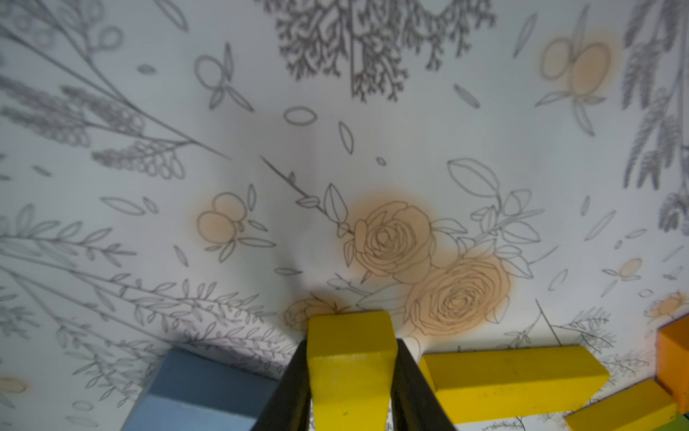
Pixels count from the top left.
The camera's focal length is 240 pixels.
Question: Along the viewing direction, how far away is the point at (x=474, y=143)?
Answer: around 6.7 centimetres

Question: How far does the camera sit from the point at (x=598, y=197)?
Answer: around 8.2 centimetres

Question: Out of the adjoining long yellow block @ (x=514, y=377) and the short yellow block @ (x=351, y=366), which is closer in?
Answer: the short yellow block

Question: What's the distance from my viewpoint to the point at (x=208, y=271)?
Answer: around 7.4 centimetres

